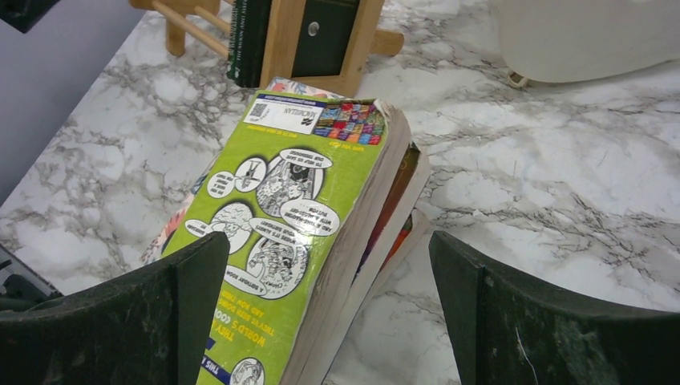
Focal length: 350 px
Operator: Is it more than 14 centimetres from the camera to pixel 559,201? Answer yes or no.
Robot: yes
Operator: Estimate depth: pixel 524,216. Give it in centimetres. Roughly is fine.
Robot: 35 centimetres
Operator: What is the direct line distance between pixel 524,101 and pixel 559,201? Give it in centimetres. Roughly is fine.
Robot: 13 centimetres
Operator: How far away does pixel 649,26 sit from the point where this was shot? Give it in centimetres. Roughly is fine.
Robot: 37 centimetres
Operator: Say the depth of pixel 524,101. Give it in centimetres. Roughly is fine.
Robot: 40 centimetres
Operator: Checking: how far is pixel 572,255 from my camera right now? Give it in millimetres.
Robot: 328 millimetres
